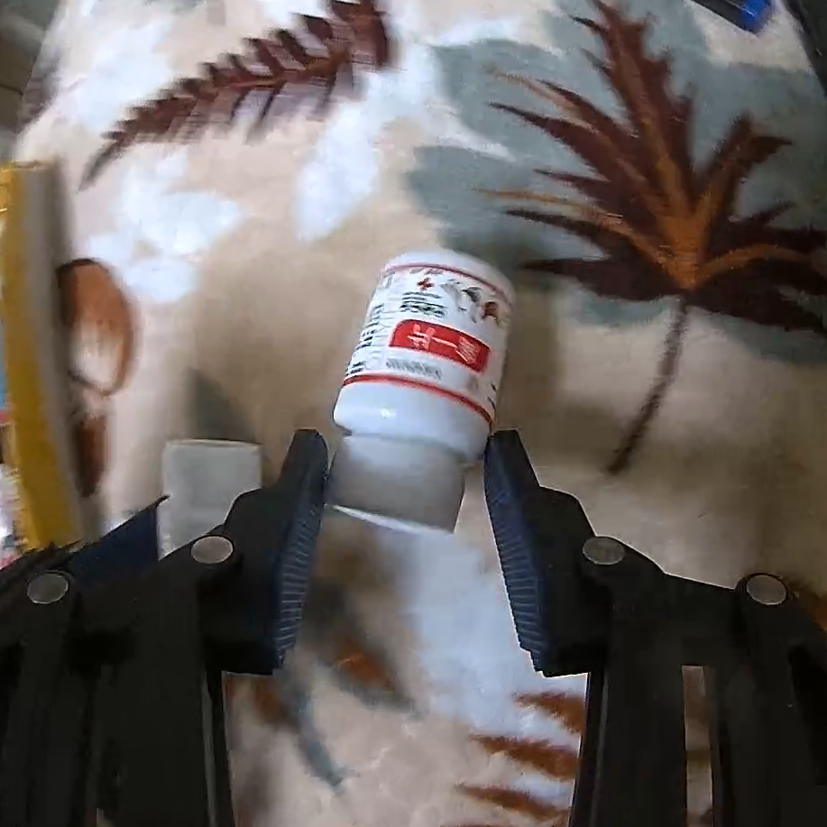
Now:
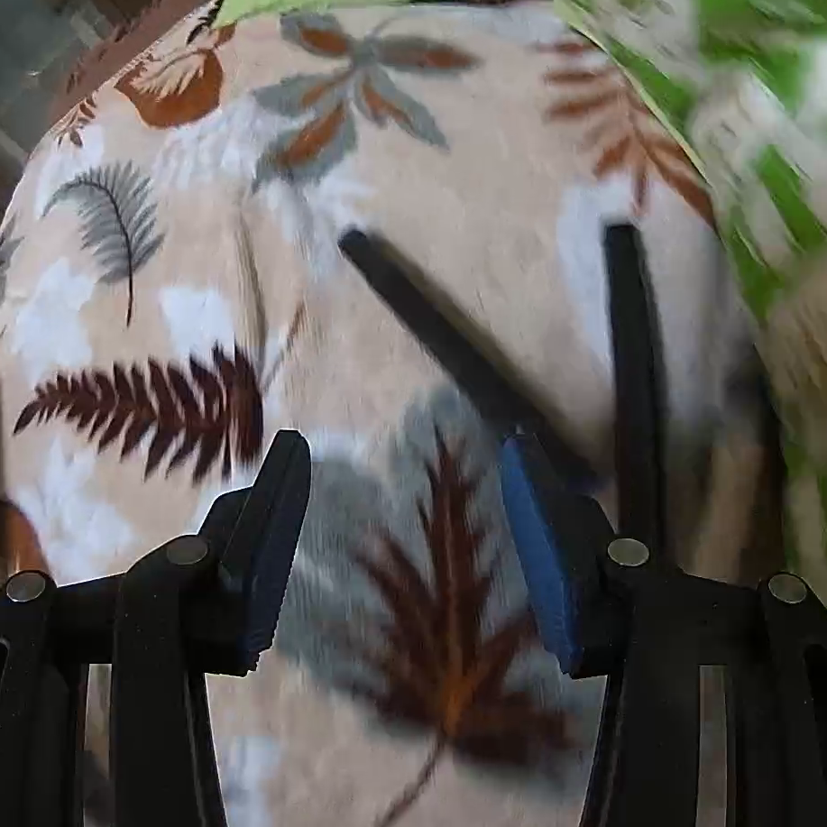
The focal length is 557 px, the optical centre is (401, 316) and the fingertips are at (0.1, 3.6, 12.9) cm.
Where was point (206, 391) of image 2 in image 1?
[320, 34]
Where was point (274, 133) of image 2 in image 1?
out of view
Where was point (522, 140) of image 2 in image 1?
out of view
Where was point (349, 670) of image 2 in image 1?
[548, 243]
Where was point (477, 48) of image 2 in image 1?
out of view
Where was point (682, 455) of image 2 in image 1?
out of view
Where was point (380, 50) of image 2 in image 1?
out of view
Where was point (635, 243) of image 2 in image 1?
out of view
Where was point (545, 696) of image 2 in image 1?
[790, 220]
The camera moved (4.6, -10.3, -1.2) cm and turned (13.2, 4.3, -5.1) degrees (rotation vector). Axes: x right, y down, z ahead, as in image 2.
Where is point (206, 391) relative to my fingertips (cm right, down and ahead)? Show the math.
Match in image 1: (320, 34)
Lens distortion: too large to triangulate
Depth by eye ≈ 23.8 cm
Right of the camera ≈ -8.7 cm
Down from the camera ≈ 3.4 cm
Offset = (right, down, depth) − fingertips = (-8.7, 3.4, 23.8) − (0.1, 3.6, 12.9) = (-8.8, -0.2, 10.9) cm
If I closed now, would that point be between the fingertips? no
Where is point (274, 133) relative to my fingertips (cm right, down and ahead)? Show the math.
Match in image 1: out of view, so can't triangulate
Depth by eye ≈ 28.7 cm
Right of the camera ≈ -6.9 cm
Down from the camera ≈ -10.0 cm
Offset = (right, down, depth) − fingertips = (-6.9, -10.0, 28.7) − (0.1, 3.6, 12.9) = (-7.0, -13.6, 15.8) cm
If I closed now, would that point be between the fingertips? no
